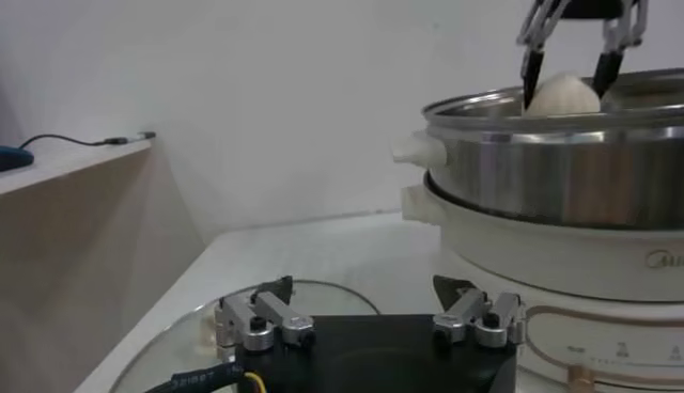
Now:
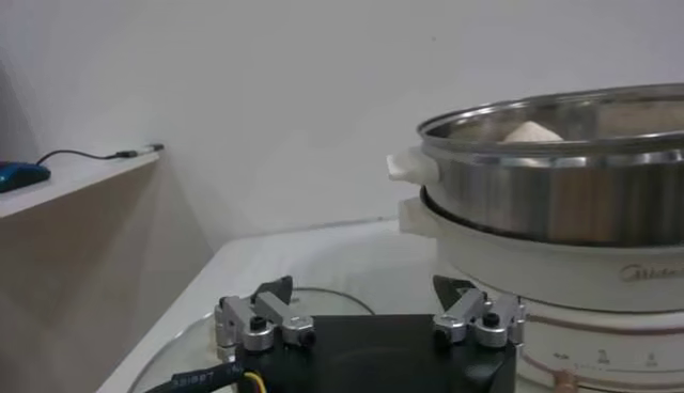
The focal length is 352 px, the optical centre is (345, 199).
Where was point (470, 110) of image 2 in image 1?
[479, 95]
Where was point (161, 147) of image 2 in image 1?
[153, 135]
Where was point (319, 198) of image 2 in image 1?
[316, 189]
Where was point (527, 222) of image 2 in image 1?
[541, 204]
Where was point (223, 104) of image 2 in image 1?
[218, 91]
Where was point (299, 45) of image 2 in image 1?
[297, 30]
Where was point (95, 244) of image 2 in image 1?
[85, 235]
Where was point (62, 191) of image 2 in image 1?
[46, 176]
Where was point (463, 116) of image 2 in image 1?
[471, 102]
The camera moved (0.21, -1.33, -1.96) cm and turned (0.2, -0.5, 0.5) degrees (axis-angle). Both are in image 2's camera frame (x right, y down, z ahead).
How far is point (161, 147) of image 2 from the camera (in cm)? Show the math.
Match in image 1: (153, 135)
Lens distortion: small
With the camera's turn undone = (153, 135) rotated by (-0.2, 0.5, -0.5) degrees = (157, 138)
Parallax in y = 138 − 147 = -9 px, too small to triangulate
Depth ≈ 69.2 cm
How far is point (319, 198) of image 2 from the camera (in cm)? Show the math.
Match in image 1: (316, 189)
Lens distortion: small
With the camera's turn undone = (316, 189) rotated by (-0.2, 0.5, -0.5) degrees = (319, 190)
Parallax in y = 190 − 198 = -8 px, too small to triangulate
Depth ≈ 71.4 cm
